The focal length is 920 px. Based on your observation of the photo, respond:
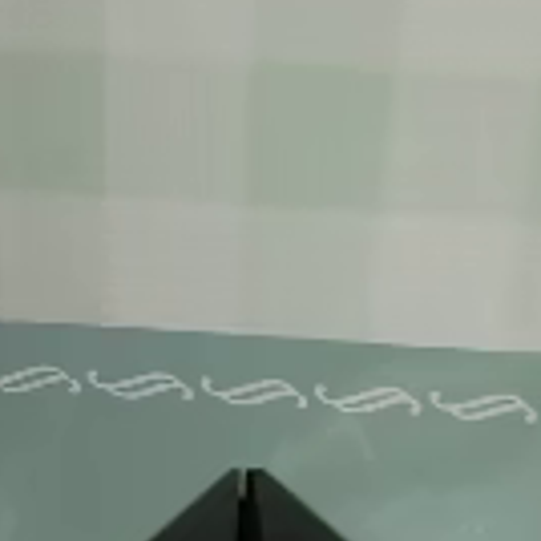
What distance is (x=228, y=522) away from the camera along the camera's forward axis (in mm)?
161

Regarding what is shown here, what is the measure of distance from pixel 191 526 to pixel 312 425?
0.142 metres

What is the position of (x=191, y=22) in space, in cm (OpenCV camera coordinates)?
(-2.2, -6.9, 26.0)

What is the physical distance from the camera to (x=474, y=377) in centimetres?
29.2

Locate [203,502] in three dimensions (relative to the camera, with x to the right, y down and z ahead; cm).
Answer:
(-1.2, 4.4, 17.1)

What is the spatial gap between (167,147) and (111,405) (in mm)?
85

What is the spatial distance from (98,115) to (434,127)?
96 mm

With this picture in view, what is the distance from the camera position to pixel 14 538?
1.016 ft

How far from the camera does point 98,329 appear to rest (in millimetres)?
287

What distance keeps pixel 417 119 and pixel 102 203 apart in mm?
95

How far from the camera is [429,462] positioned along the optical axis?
0.987ft

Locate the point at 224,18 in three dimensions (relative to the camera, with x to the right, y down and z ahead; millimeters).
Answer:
(-13, -70, 260)

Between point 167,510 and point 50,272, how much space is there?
0.090 m

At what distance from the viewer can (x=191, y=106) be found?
0.876ft

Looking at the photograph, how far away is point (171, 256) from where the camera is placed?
280mm

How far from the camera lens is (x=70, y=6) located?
0.259 meters

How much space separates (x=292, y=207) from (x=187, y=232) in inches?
1.27

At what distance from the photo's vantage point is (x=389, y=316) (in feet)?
0.939
